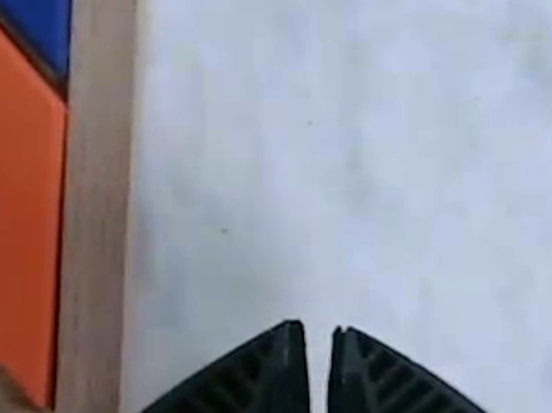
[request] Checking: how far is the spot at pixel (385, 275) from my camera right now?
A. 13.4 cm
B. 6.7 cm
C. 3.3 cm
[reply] A
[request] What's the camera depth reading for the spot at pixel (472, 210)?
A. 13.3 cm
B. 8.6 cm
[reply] A
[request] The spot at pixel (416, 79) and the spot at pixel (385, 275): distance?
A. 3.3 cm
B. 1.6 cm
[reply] A
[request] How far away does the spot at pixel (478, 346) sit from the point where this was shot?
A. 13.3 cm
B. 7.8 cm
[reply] A
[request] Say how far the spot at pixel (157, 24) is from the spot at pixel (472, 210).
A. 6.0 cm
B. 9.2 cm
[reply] A
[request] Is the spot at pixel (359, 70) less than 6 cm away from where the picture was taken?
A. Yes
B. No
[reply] B
